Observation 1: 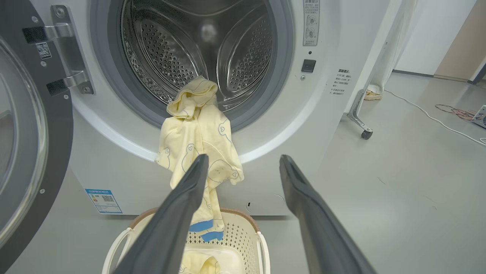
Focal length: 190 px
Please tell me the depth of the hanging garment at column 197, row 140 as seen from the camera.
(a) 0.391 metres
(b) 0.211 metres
(a)
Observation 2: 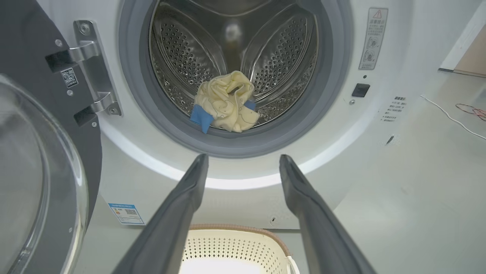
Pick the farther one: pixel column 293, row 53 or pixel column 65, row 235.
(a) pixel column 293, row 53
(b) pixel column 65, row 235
(a)
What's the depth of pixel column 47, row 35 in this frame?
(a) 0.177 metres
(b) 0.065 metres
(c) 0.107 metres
(a)
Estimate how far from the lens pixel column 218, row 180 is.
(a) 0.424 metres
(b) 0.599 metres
(a)
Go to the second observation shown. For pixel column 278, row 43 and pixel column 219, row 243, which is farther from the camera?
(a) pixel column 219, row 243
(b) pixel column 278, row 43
(b)
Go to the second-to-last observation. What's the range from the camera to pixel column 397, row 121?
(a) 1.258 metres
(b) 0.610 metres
(a)
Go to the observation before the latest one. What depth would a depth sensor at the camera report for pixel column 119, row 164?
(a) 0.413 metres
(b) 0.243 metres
(a)
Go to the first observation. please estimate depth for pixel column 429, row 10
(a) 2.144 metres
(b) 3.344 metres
(a)
